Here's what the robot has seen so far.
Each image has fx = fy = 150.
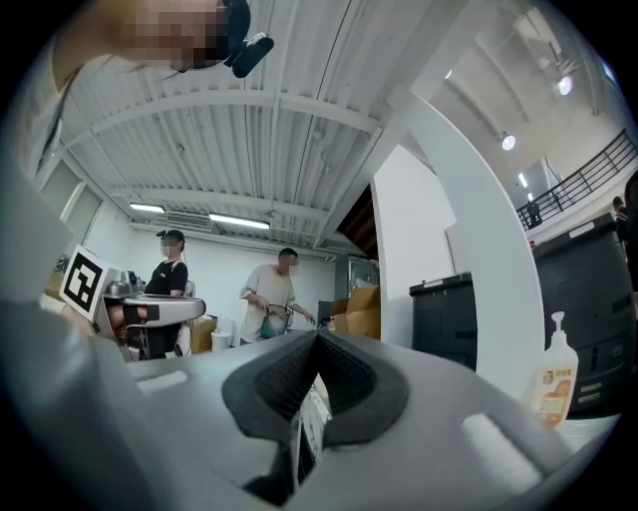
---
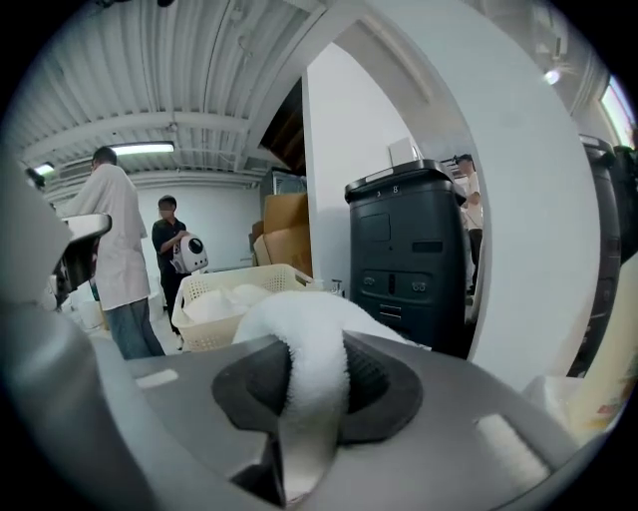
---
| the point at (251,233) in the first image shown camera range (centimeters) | 386 |
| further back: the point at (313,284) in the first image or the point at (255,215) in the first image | point at (313,284) in the first image |
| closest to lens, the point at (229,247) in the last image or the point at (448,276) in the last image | point at (448,276) in the last image |
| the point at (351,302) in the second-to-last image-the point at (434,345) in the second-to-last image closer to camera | point at (434,345) in the second-to-last image |
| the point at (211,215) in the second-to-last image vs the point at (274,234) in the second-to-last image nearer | point at (211,215) in the second-to-last image |
